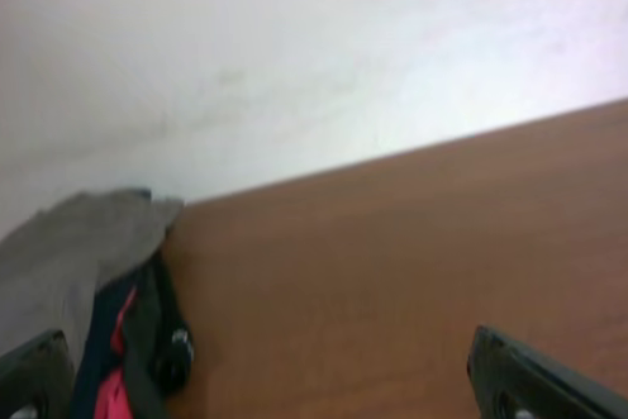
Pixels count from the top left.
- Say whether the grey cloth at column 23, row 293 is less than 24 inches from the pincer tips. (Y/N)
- Y
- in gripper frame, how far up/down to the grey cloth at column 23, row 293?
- 5.8 inches down
